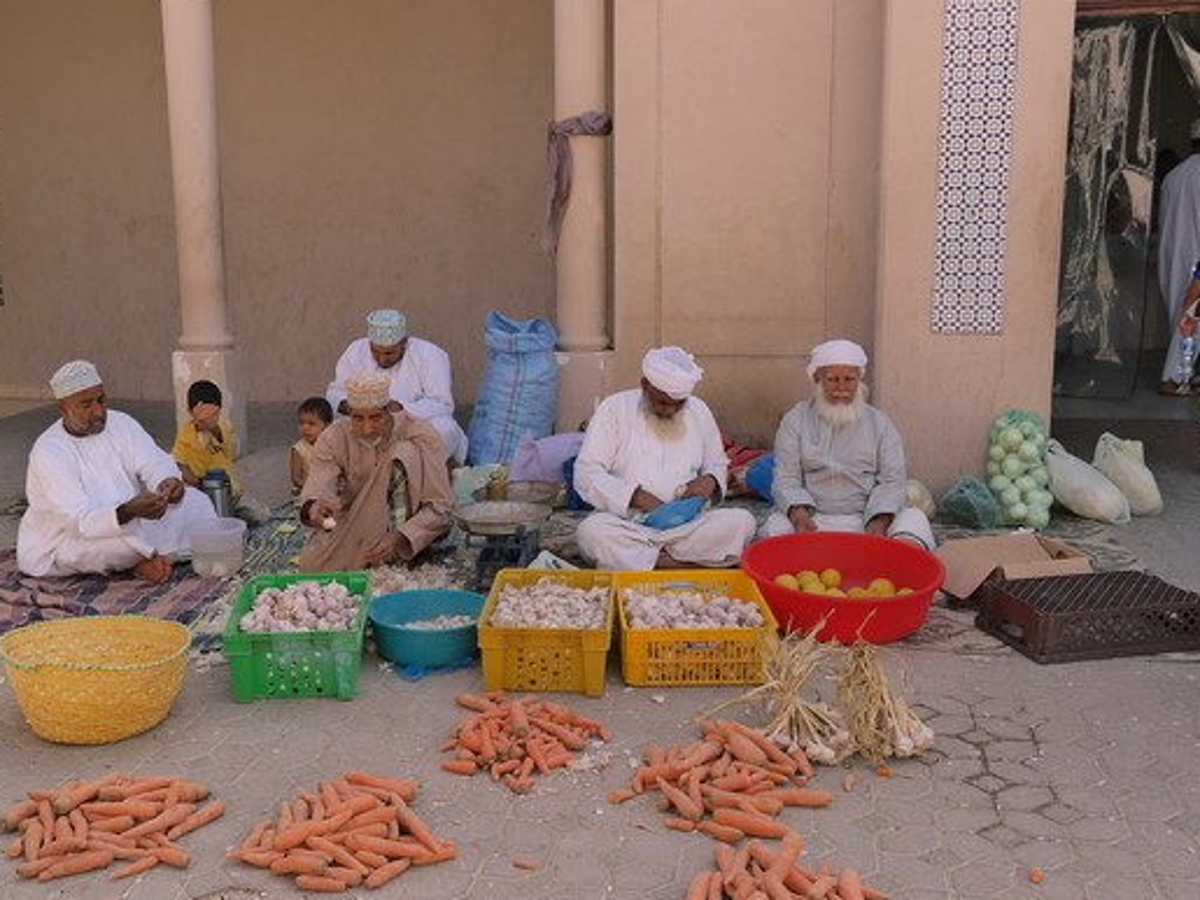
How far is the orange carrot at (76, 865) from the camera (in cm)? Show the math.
Edge pixels: (37, 878), (114, 861)
Physical size ≈ 21.3 cm
Size in the image = √((114 − 37)² + (878 − 861)²) = 79 px
Focal length ≈ 1360 px
Distance = focal length × physical size / size in the image = 1360 × 21.3 / 79 = 366.7 cm
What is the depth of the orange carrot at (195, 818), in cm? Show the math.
Edge pixels: (167, 838), (225, 804)
Physical size ≈ 19.6 cm
Size in the image = √((225 − 167)² + (838 − 804)²) = 67 px
Distance = focal length × physical size / size in the image = 1360 × 19.6 / 67 = 397.9 cm
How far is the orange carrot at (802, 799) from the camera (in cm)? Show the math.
Edge pixels: (773, 794), (833, 798)
Physical size ≈ 17.6 cm
Size in the image = √((833 − 773)² + (798 − 794)²) = 60 px
Distance = focal length × physical size / size in the image = 1360 × 17.6 / 60 = 398.9 cm
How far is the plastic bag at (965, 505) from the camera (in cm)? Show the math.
Edge pixels: (937, 506), (1000, 506)
Physical size ≈ 32.6 cm
Size in the image = 1000 − 937 = 63 px
Distance = focal length × physical size / size in the image = 1360 × 32.6 / 63 = 703.7 cm
